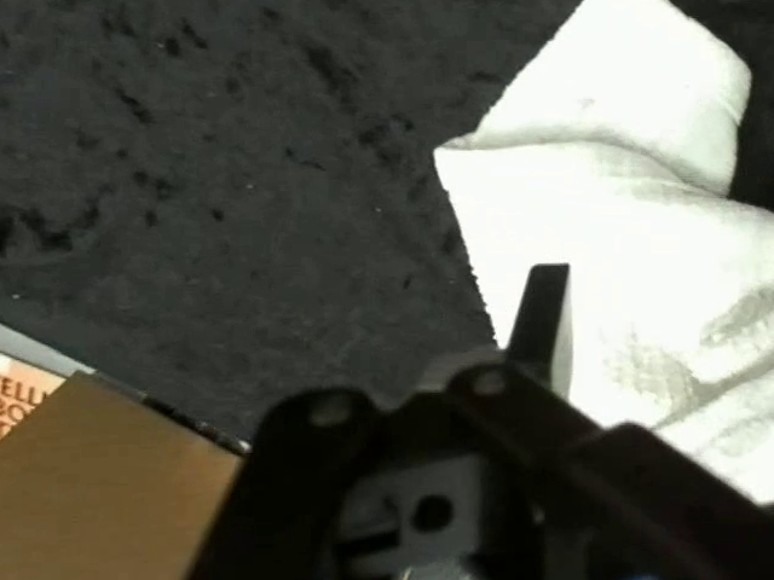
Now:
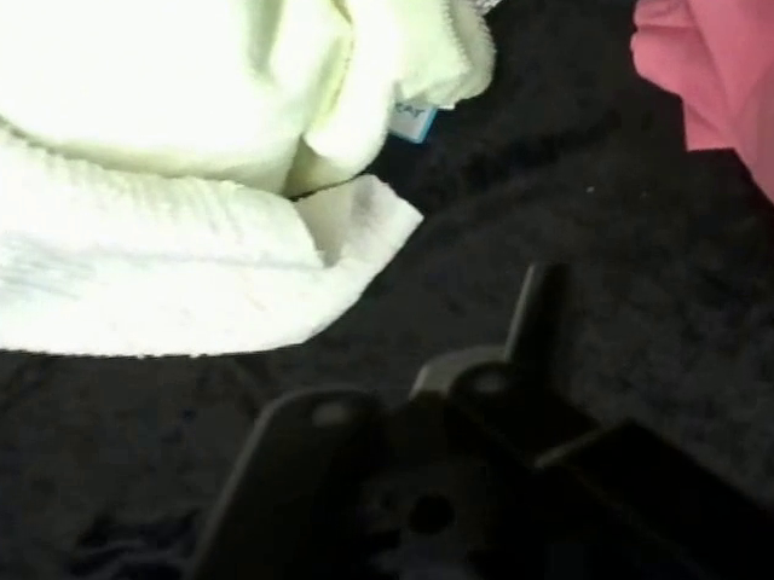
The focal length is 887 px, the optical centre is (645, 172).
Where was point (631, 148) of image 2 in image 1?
out of view
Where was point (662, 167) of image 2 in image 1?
out of view
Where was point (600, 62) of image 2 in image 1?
out of view
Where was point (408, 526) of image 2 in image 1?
on the gripper
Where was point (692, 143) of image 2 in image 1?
out of view
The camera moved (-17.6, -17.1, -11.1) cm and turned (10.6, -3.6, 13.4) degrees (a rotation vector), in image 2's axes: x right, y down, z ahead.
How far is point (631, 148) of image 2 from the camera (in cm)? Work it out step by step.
Same point in image 1: out of view, so can't triangulate
Estimated depth ≈ 34.2 cm
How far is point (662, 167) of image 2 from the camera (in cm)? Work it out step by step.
Same point in image 1: out of view, so can't triangulate
Estimated depth ≈ 34.3 cm
